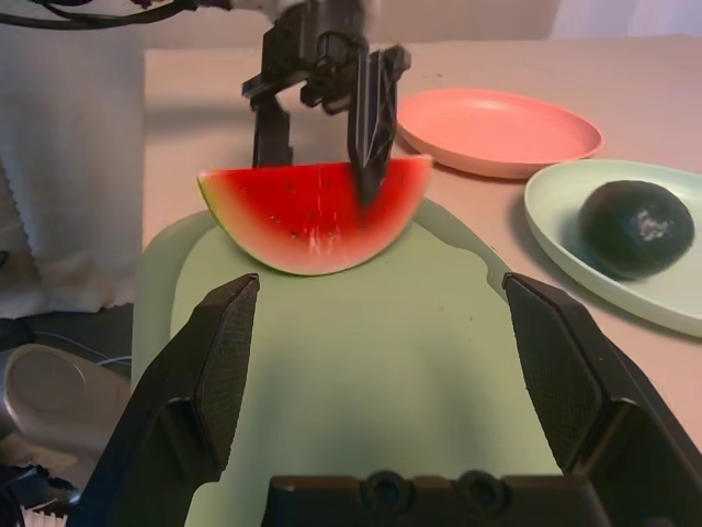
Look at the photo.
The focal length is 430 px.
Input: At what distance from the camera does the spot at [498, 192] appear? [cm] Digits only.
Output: 33.1
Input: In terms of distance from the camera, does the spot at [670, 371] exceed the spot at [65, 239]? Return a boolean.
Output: false
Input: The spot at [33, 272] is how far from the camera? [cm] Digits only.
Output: 116.1
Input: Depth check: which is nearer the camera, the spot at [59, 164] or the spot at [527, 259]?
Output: spot at [527, 259]
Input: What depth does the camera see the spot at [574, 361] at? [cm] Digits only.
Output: 8.8
